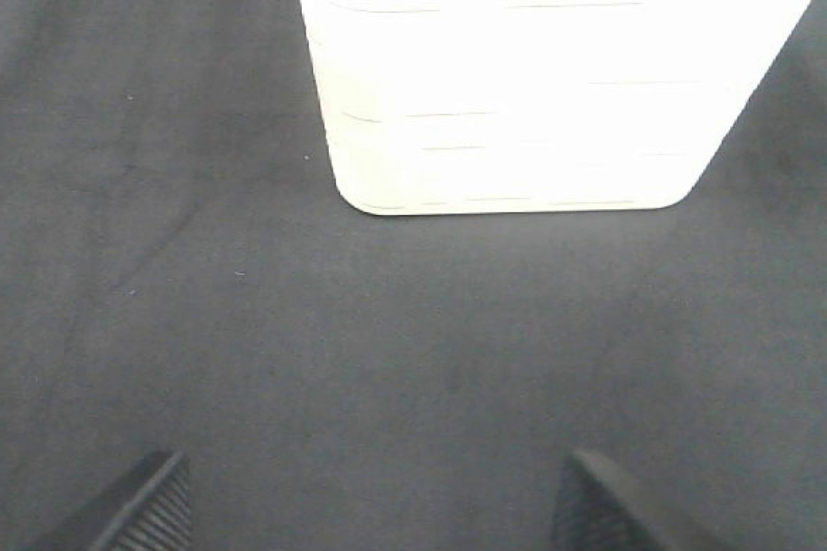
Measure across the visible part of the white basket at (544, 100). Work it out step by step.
Real span: about 21.2 cm
Edges: (320, 108), (743, 108)
Span in pixels = 743 - 320 = 423 px
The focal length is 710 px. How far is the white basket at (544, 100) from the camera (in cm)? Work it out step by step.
Depth = focal length * real span / span in pixels = 710 * 21.2 / 423 = 35.6 cm
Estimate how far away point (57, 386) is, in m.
0.37
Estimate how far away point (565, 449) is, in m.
0.34
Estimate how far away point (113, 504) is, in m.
0.10
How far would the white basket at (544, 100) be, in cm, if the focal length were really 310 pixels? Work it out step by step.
Depth = focal length * real span / span in pixels = 310 * 21.2 / 423 = 15.5 cm
